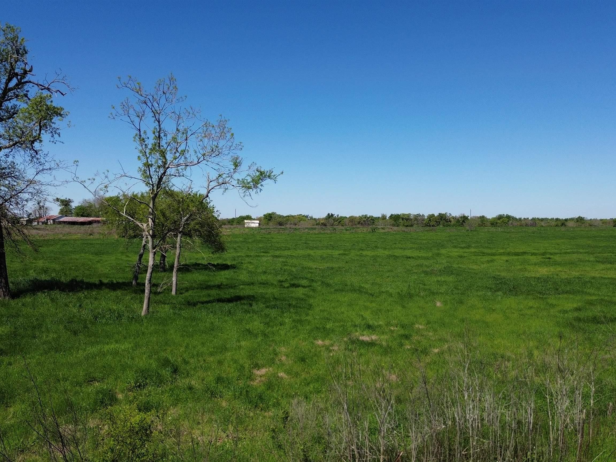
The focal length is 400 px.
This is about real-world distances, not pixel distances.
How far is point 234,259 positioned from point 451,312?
26130 mm

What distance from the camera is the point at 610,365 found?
1244 centimetres

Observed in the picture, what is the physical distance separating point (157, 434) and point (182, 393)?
114 inches

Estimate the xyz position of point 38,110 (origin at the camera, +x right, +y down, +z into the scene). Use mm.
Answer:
(-11698, -5210, 17524)

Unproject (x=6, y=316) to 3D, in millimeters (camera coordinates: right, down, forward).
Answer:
(-11935, 3391, 16033)

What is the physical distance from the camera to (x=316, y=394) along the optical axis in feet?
35.9

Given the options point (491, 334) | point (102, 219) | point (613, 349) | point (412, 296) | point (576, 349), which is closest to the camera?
point (576, 349)

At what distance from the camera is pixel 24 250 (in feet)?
143

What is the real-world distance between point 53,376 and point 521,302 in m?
22.7

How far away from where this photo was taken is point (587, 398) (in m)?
9.24

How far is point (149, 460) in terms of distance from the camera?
646 centimetres

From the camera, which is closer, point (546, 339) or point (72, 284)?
point (546, 339)

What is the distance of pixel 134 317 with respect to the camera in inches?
689

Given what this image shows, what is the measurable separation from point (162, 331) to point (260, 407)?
7.29 metres

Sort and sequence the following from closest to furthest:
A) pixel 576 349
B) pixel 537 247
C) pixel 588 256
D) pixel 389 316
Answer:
pixel 576 349
pixel 389 316
pixel 588 256
pixel 537 247

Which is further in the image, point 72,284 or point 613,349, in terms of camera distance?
point 72,284

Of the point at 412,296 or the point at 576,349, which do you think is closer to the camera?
the point at 576,349

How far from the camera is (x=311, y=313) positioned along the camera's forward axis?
20186 mm

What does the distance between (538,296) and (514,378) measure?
72.4ft

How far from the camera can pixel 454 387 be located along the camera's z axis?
7306mm

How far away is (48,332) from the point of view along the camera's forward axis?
1493cm

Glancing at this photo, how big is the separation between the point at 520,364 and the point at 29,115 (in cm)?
2110

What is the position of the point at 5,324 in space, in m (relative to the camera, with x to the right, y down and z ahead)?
(-11.37, 3.53, 15.21)
